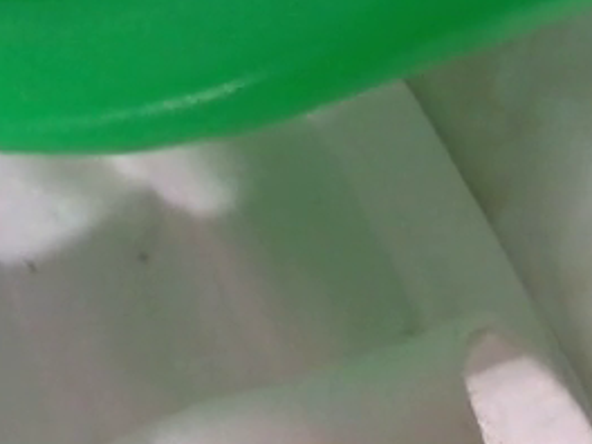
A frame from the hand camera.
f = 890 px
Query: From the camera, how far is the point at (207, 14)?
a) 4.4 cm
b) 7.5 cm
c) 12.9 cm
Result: b)
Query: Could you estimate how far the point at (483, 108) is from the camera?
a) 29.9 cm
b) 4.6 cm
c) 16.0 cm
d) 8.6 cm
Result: c)
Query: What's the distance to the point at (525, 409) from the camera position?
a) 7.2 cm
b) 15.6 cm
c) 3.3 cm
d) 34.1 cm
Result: b)
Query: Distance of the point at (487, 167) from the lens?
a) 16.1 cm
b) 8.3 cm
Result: a)
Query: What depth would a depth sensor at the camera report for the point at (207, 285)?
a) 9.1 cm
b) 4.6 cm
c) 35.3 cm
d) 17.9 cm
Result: d)
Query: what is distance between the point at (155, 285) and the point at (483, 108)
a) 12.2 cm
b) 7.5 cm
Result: b)
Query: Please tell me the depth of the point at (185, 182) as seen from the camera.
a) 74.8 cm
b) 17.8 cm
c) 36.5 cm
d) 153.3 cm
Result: b)
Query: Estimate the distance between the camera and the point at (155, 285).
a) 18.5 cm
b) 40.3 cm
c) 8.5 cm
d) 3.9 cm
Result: a)
